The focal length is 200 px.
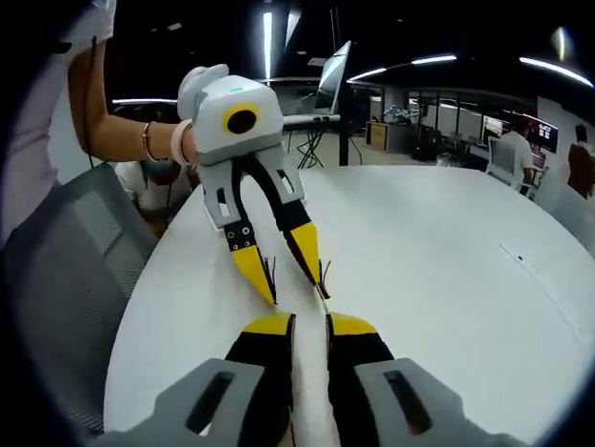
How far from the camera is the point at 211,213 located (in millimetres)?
155

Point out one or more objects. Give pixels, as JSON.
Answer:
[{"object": "grey chair", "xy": [70, 271]}]

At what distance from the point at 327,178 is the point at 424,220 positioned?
0.263 m

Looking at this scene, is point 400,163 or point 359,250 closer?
point 359,250

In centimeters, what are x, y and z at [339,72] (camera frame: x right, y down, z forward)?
(11.6, -43.8, 44.9)

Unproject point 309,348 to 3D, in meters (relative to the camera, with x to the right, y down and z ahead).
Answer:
(0.009, 0.104, 0.142)

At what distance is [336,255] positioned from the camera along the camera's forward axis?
242 mm

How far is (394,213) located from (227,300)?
0.299m

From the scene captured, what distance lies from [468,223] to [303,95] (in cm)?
574.2

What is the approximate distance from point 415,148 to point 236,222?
508.8 cm

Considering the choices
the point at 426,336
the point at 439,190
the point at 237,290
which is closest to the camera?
the point at 426,336

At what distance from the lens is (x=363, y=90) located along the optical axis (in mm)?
4513

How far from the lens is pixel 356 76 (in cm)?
437.2

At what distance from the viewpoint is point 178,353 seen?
0.428 ft

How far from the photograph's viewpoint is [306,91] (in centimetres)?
471.9

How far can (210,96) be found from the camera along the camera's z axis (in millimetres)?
112

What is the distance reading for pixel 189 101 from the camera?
0.393 ft

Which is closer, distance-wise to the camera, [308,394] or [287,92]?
[308,394]
